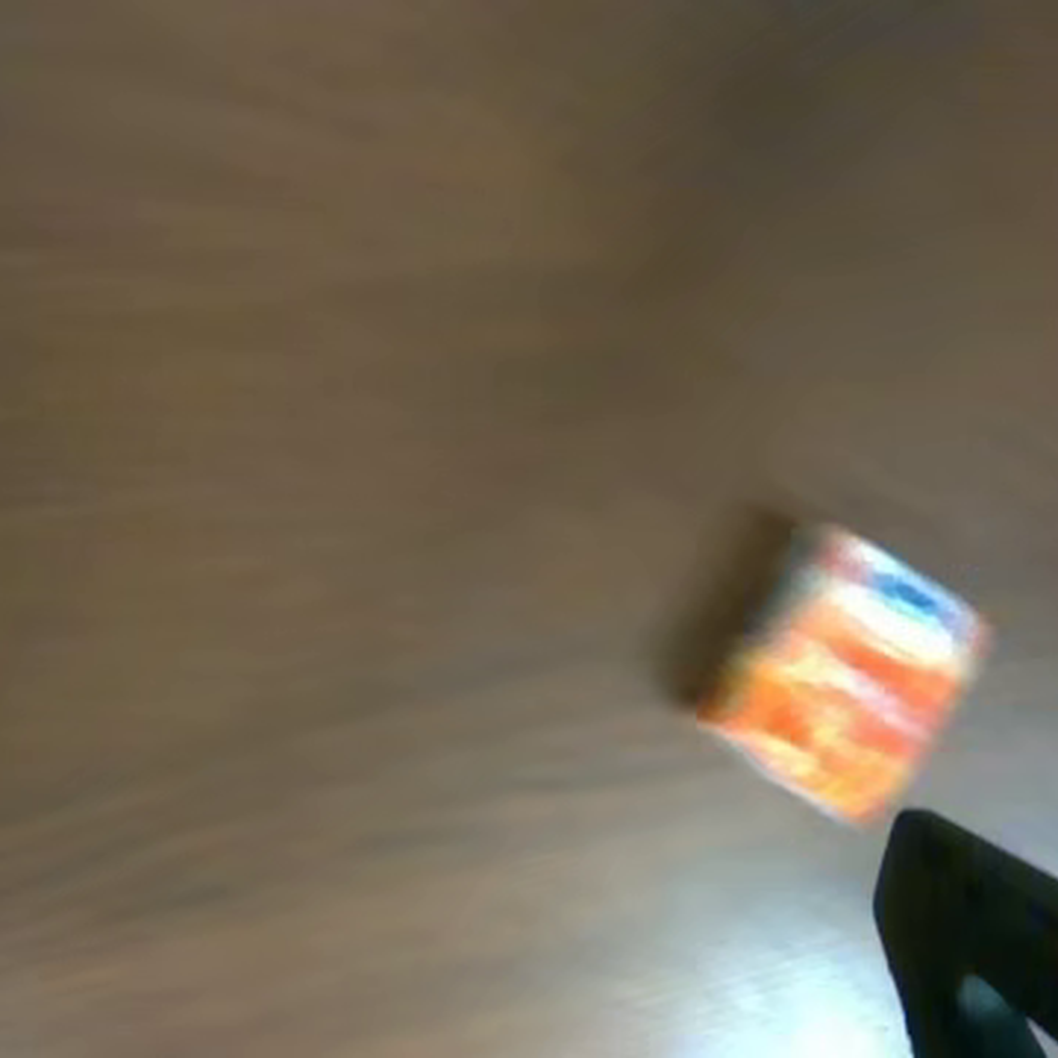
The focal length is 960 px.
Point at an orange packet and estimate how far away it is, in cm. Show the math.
Position in the image: (856, 662)
Opposite edges: (781, 784), (909, 570)
Size in the image = √((909 − 781)² + (784 − 570)²) = 249 px
Physical size ≈ 7.4 cm
Depth = focal length × physical size / size in the image = 960 × 7.4 / 249 = 28.5 cm
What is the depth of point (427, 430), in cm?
28.3
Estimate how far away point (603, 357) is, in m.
0.294
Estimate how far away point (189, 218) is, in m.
0.272
